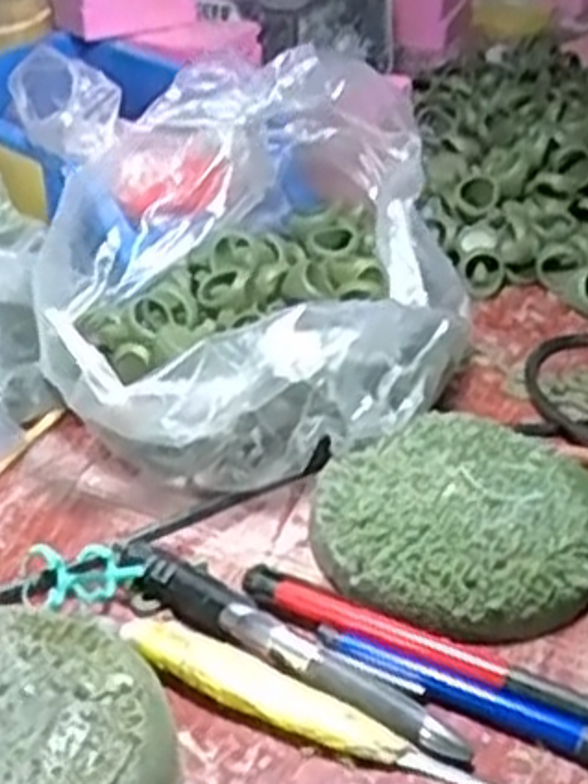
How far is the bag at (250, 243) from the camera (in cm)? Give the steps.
Edges: (227, 62), (227, 491)
True span ≈ 18.3 cm
Span in the image = 491 - 62 = 429 px
Focal length ≈ 1250 px
Distance = focal length · true span / span in the image = 1250 · 18.3 / 429 = 53.3 cm
